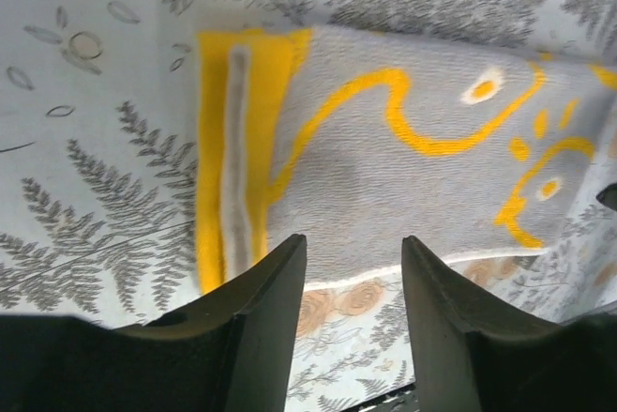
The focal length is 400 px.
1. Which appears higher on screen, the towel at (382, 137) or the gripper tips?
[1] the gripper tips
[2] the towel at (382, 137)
2
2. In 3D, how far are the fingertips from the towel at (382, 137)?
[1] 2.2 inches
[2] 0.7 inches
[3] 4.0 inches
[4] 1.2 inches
1
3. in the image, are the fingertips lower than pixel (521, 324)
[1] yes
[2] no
2
